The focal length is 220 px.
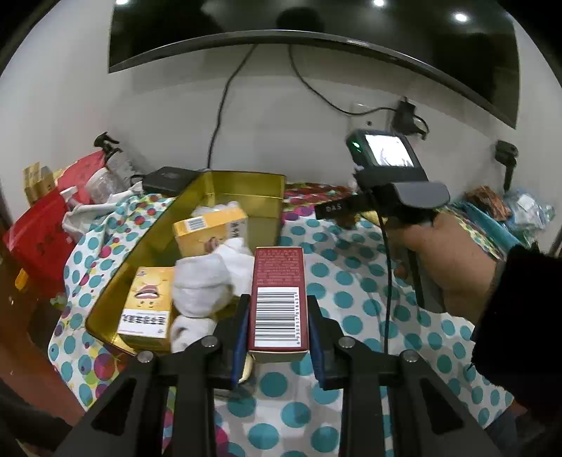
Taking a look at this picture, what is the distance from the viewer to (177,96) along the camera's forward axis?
1.185 feet

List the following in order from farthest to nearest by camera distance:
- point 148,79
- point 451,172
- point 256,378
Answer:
point 451,172
point 148,79
point 256,378

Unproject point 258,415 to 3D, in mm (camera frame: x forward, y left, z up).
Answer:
(134, 16, -140)

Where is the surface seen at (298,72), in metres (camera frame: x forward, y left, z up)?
(0.329, -0.041, 0.338)

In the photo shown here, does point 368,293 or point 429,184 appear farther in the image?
point 368,293

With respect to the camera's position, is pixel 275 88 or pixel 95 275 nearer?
pixel 95 275

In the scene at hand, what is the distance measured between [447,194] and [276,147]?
0.361 metres

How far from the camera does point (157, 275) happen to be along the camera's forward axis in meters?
0.197

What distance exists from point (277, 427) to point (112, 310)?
7.29 inches

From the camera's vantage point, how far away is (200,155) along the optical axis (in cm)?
45.5

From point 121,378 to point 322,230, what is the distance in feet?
1.054

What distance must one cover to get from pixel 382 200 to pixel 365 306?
12.2cm

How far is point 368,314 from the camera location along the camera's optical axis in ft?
0.716

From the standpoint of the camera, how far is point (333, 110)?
376 millimetres

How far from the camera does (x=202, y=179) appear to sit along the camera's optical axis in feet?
1.182

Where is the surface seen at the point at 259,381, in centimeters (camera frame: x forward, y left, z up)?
(15.9, 1.5, -12.1)

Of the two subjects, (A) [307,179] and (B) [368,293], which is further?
(A) [307,179]

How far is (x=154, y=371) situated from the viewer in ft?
0.196

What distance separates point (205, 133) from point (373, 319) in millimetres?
473

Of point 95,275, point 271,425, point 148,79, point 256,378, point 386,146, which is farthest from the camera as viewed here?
point 148,79

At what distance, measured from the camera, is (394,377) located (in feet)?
0.202

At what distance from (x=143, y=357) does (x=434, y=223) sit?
0.219 m

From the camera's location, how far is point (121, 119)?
1.242 ft

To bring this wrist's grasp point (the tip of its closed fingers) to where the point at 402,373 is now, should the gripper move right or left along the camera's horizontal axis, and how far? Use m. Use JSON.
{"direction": "right", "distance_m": 0.045}

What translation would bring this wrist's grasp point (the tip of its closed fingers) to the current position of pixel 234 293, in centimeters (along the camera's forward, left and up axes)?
(5.3, 3.8, -1.0)

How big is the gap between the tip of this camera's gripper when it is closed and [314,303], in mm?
30

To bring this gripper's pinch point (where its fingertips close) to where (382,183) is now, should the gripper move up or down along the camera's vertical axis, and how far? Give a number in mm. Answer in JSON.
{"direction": "up", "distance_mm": 90}
